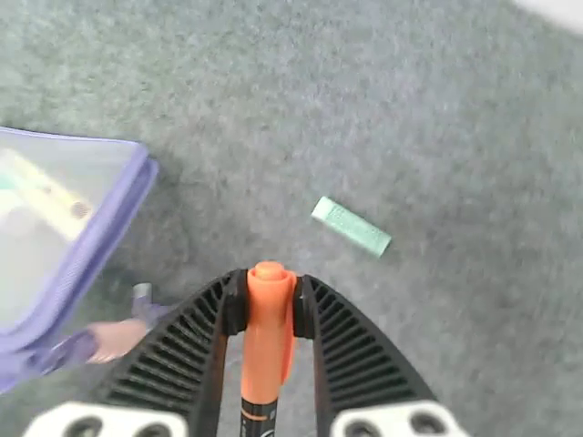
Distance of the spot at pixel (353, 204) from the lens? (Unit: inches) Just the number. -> 12.8
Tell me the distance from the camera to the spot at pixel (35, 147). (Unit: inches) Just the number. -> 12.4
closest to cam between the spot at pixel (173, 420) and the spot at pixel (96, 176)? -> spot at pixel (173, 420)
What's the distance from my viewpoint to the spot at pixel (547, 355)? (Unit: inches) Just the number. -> 12.4
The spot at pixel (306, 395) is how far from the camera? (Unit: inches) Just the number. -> 11.6
